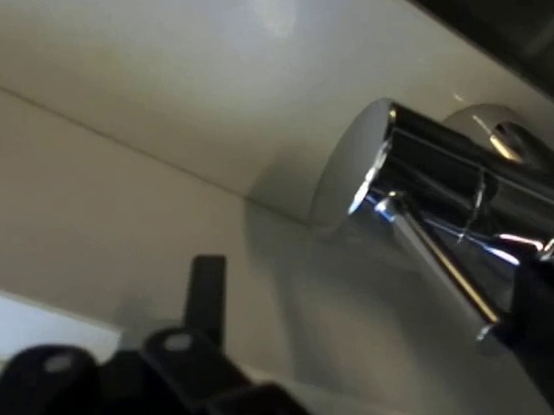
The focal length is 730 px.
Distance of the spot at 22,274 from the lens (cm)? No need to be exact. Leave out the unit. 18
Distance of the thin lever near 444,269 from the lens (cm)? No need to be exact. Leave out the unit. 18
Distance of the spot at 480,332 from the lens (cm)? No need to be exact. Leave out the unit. 16
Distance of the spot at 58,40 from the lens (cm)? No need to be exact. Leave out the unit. 24
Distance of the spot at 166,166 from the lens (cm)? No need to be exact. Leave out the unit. 27
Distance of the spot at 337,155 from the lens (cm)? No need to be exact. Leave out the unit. 24
